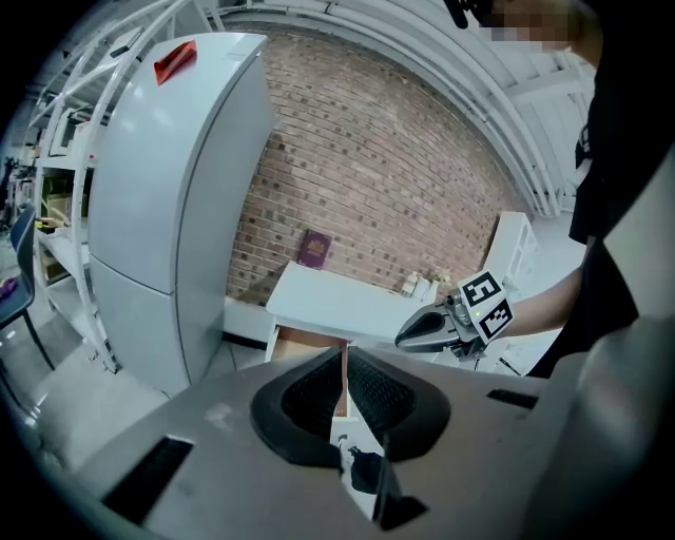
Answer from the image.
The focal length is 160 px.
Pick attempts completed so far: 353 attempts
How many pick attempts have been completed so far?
353 attempts have been completed so far.
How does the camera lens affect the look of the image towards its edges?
The wide fisheye lens bends straight lines and leaves the corners dark.
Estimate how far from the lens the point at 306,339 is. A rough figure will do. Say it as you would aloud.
six hundred twenty-nine millimetres
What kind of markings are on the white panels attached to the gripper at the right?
Black-and-white square marker patterns
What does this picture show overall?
A fisheye view past a gripper's dark jaws shows a room with a tall fridge, a brick wall, white furniture and a person in dark clothing holding another gripper.
